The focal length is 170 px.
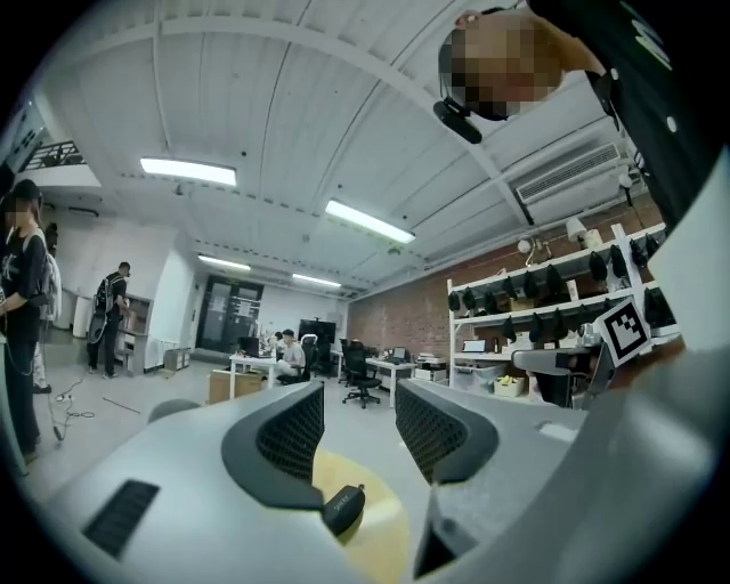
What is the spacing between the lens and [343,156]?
1572 mm

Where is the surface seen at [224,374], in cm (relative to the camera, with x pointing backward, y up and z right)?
(-182.9, -111.1, -193.2)

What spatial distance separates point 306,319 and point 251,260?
7.926 ft

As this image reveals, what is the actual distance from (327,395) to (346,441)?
1850mm

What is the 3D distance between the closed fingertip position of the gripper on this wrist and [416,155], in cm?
211.8

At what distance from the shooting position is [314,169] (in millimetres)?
1729

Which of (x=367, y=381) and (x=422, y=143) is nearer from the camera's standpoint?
(x=422, y=143)

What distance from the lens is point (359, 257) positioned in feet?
12.675

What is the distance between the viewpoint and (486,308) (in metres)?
1.760

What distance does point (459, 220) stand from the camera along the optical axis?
2.390 metres

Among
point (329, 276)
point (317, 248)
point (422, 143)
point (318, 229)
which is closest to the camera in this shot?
point (422, 143)

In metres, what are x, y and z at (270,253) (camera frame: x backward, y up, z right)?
(-3.838, 0.968, -2.314)

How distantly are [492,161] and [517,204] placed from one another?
66.4 centimetres

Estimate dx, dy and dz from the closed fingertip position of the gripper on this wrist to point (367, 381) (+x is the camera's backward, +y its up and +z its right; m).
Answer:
(-2.956, -1.625, 0.029)

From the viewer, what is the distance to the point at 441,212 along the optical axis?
218.3cm

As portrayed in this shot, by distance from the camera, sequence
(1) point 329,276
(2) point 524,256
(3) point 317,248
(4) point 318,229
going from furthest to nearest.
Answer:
(1) point 329,276, (3) point 317,248, (4) point 318,229, (2) point 524,256

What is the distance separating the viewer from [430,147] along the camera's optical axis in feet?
4.522

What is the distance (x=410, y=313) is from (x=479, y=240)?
6.993 ft

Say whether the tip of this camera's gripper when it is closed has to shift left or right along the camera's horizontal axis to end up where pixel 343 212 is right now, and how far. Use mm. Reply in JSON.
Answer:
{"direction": "left", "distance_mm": 265}

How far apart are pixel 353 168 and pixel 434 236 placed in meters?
1.860

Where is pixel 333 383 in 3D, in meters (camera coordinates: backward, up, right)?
(-4.319, -2.455, -0.874)

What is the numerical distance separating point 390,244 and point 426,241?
677 mm

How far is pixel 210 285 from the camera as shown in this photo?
4.070 meters

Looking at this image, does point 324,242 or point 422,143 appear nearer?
point 422,143

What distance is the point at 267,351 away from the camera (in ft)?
9.771

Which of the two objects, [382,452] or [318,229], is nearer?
[382,452]

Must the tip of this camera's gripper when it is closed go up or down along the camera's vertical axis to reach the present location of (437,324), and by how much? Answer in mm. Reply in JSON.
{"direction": "down", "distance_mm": 550}
